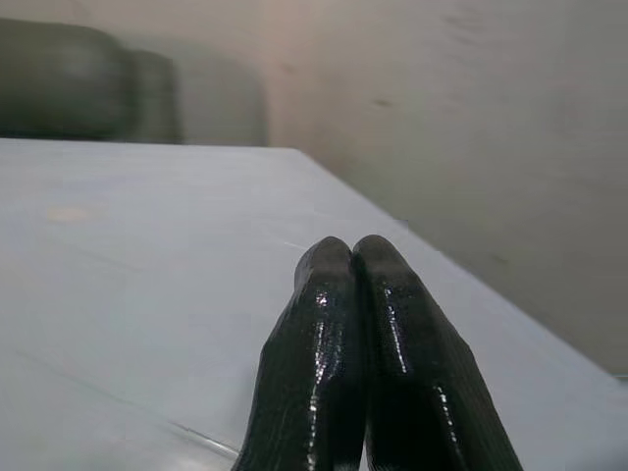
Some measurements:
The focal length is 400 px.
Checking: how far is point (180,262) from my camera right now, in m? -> approximately 0.376 m
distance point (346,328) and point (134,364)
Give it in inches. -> approximately 9.1 in
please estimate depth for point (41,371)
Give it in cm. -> approximately 23.9 cm
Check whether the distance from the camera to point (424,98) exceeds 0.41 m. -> yes
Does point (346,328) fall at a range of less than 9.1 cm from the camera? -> yes
